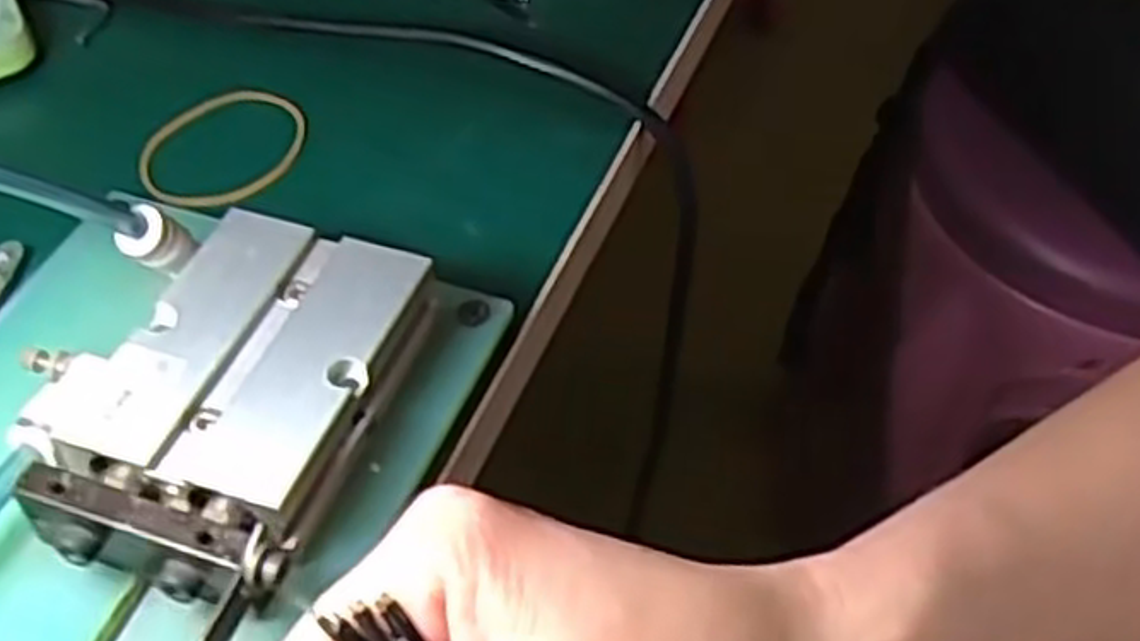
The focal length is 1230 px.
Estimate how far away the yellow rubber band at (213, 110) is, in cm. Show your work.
Opposite edges: (142, 186), (305, 115)
True size ≈ 5.2 cm
Apparent size = √((305 - 142)² + (186 - 115)²) = 178 px
Depth = focal length · true size / apparent size = 1230 · 5.2 / 178 = 35.9 cm
